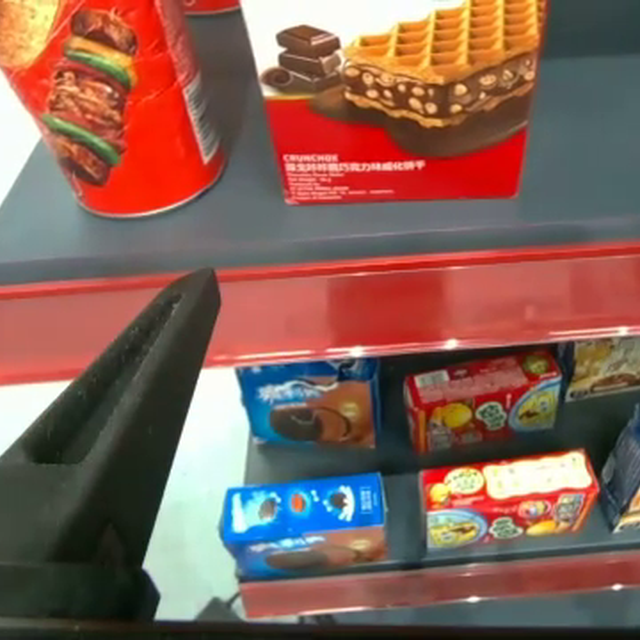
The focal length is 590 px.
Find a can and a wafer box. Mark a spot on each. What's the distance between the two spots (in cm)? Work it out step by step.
Can: pixel (96, 59), depth ≈ 20.3 cm
Wafer box: pixel (395, 79), depth ≈ 20.5 cm
Difference across the image ≈ 10.5 cm
Depth difference = 20.5 - 20.3 = 0.2 cm
Straight-line distance = √(difference across the image² + depth difference²) = √(10.5² + 0.2²) = 10.5 cm
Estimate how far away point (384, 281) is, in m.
0.23
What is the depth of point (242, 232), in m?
0.24
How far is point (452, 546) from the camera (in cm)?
54.0
